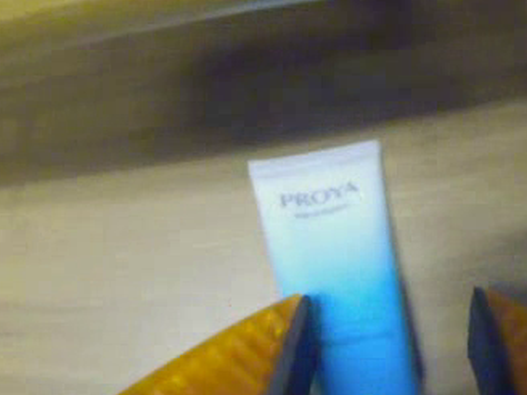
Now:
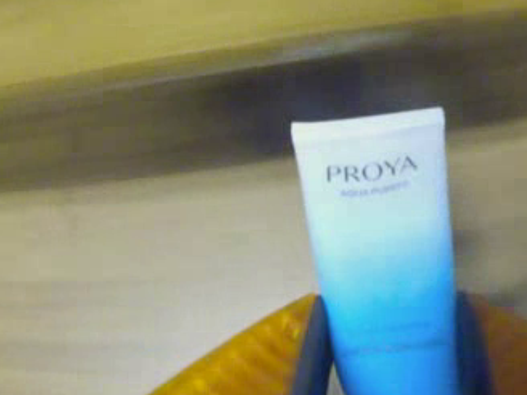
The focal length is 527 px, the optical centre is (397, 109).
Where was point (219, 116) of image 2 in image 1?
[199, 95]
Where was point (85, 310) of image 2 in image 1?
[50, 336]
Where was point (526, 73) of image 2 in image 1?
out of view
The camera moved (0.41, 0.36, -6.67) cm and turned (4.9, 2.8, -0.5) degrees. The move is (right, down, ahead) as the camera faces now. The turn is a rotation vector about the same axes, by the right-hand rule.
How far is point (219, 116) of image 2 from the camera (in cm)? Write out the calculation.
In image 1: (199, 95)
Lens distortion: too large to triangulate
Depth ≈ 28.6 cm
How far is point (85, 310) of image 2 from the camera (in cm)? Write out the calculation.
In image 1: (50, 336)
Lens distortion: too large to triangulate
Depth ≈ 21.2 cm
